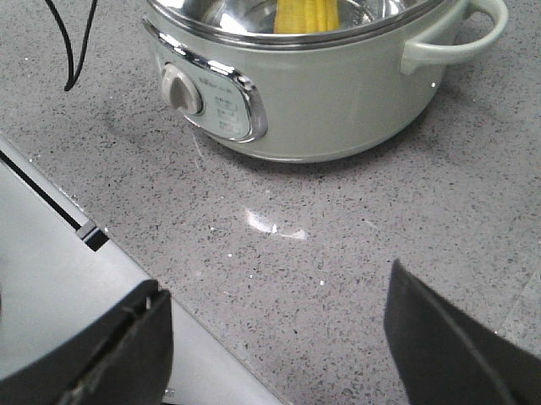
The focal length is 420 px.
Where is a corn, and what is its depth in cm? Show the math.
Position in the image: (297, 16)
Opposite edges: (275, 16), (338, 16)
Span in pixels = 338 - 275 = 63 px
Actual span ≈ 5.0 cm
Depth = focal length * actual span / span in pixels = 420 * 5.0 / 63 = 33.3 cm
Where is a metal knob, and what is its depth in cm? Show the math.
Position in the image: (181, 94)
Opposite edges: (162, 75), (198, 111)
Span in pixels = sqrt((198 - 162)^2 + (111 - 75)^2) = 51 px
Actual span ≈ 3.7 cm
Depth = focal length * actual span / span in pixels = 420 * 3.7 / 51 = 30.5 cm
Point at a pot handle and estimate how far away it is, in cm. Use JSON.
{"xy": [419, 52], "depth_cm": 25.2}
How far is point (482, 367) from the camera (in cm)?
6.9
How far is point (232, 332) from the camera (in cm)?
29.3
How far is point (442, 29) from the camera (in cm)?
25.9
